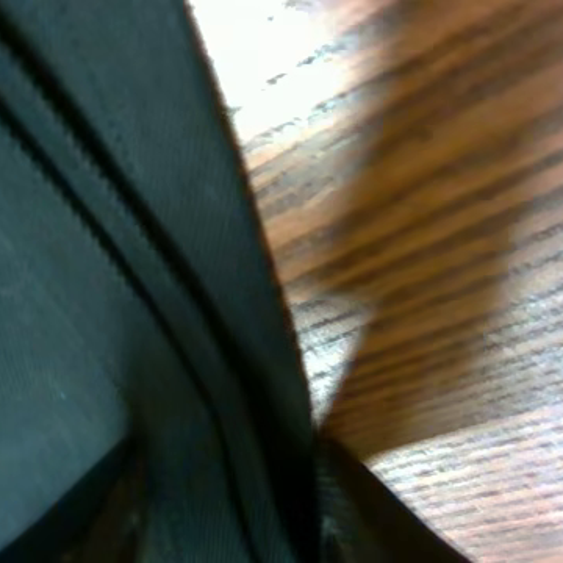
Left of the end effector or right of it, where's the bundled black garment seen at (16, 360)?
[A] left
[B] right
A
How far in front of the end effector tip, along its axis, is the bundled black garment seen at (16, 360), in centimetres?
0.7 centimetres.
